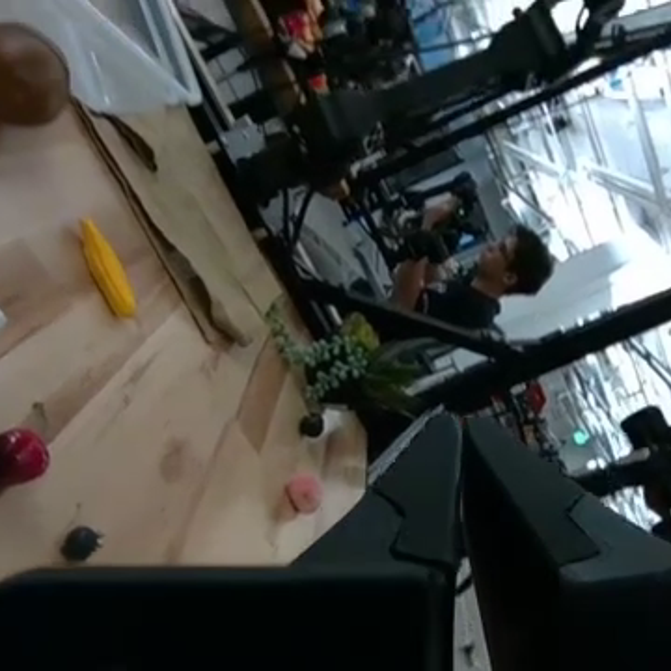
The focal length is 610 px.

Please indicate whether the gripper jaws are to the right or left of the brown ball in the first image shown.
right

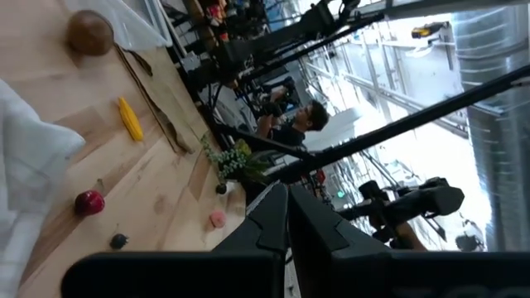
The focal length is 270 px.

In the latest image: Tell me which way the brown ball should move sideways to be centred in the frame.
right

